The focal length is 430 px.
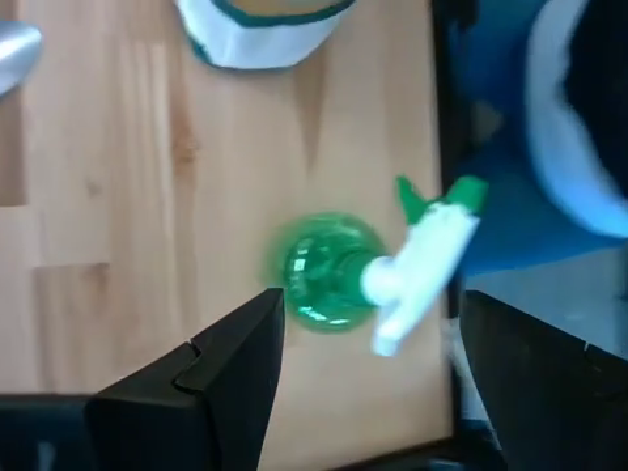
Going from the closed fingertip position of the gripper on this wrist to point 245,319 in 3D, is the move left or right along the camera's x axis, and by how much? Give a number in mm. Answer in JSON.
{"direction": "left", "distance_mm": 29}

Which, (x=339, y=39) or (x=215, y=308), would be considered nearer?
(x=215, y=308)

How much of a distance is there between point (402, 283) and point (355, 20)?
9.94 inches

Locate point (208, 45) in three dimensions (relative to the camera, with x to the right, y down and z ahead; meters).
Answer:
(-0.070, -0.128, 0.287)

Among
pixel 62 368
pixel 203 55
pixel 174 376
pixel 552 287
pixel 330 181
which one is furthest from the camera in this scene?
pixel 552 287

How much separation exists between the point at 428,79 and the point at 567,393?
0.363 metres

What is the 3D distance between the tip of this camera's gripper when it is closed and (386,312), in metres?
0.105

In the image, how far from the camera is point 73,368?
11.15 inches

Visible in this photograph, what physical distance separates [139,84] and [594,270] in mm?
1807

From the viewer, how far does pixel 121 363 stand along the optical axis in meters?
0.293

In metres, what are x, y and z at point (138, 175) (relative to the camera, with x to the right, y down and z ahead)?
(-0.121, -0.041, 0.298)

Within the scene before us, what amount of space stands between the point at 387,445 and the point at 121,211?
28.7 centimetres

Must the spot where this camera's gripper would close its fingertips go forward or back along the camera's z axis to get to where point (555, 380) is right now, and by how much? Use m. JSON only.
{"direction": "back", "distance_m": 0.044}

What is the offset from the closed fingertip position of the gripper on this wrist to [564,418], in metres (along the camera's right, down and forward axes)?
(0.024, 0.008, -0.045)

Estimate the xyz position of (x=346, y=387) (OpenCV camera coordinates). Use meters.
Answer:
(0.027, 0.126, 0.349)

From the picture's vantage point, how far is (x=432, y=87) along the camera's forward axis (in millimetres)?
380

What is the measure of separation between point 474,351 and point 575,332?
6.002ft

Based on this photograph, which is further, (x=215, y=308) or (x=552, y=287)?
(x=552, y=287)

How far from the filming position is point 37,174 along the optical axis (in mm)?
277

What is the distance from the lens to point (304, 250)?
0.279 meters

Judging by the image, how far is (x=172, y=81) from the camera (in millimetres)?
305

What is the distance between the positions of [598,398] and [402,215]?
0.318 meters

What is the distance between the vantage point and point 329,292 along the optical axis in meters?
0.263

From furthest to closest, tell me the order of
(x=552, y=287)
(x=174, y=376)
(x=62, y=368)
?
1. (x=552, y=287)
2. (x=62, y=368)
3. (x=174, y=376)

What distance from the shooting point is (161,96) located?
0.303m

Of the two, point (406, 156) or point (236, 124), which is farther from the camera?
point (406, 156)

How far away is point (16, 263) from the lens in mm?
273
